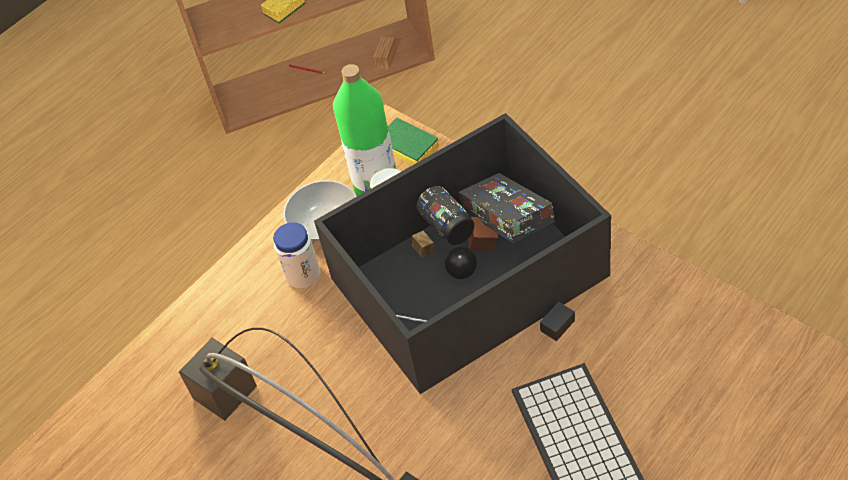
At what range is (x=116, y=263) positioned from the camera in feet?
10.388

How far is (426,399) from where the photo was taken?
1929 millimetres

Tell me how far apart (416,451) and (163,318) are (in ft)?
1.797

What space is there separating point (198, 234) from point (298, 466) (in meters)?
1.433

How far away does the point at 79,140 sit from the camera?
3478 mm

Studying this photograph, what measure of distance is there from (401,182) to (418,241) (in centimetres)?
12.8

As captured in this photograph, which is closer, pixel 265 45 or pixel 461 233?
pixel 461 233

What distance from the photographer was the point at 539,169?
80.55 inches

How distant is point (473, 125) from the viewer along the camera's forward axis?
3.328m

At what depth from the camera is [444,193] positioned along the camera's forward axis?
2.029 meters

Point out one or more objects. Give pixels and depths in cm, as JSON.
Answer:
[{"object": "jar", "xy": [296, 255], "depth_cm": 202.0}]

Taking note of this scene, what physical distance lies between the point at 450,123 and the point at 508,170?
1187 millimetres

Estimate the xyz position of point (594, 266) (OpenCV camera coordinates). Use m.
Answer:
(0.292, 0.045, 1.985)

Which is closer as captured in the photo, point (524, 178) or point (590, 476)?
point (590, 476)

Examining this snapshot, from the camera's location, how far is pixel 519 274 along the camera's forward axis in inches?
73.43

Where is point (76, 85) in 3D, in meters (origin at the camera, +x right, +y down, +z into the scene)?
(-1.088, -0.484, 3.631)

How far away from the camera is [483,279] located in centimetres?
206.2
